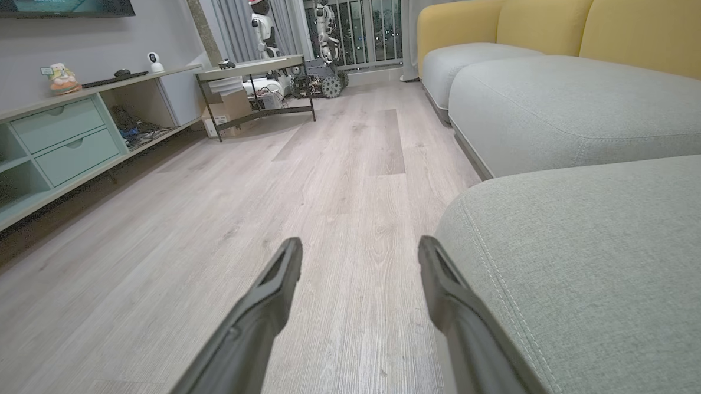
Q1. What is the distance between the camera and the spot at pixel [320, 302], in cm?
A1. Maybe 73.2 cm.

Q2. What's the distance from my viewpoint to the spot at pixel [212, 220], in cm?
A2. Its depth is about 116.7 cm.

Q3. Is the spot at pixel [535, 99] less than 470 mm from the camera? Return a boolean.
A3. false

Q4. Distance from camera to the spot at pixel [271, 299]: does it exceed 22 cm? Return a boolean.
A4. false

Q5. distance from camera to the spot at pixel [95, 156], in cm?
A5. 142.8 cm.

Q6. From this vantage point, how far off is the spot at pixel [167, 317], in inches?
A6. 30.2 in, roughly.

